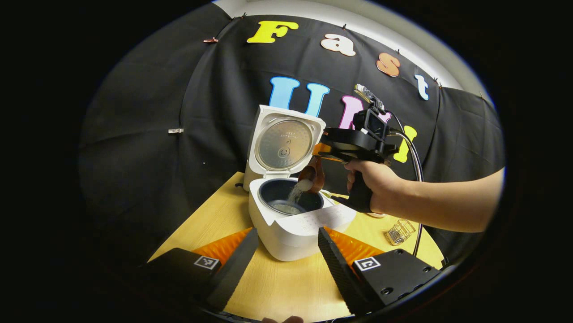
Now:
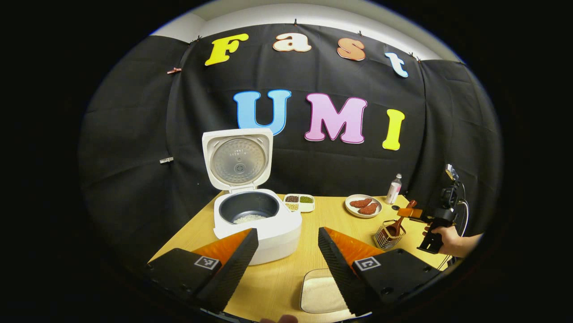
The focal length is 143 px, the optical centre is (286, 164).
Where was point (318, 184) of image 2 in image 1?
[333, 181]
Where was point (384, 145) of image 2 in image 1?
[395, 156]
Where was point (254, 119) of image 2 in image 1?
[288, 106]
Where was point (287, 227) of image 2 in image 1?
[346, 215]
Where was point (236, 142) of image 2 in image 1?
[291, 124]
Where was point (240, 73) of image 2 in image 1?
[283, 58]
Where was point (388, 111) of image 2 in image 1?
[405, 127]
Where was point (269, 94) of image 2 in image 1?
[309, 86]
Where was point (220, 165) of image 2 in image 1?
[266, 145]
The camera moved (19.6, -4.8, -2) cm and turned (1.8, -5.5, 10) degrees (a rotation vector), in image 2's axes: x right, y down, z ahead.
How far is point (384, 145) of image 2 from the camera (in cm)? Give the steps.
Match in image 1: (395, 156)
Lens distortion: too large to triangulate
Depth ≈ 72.8 cm
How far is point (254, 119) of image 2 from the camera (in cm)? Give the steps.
Match in image 1: (288, 106)
Lens distortion: too large to triangulate
Depth ≈ 73.9 cm
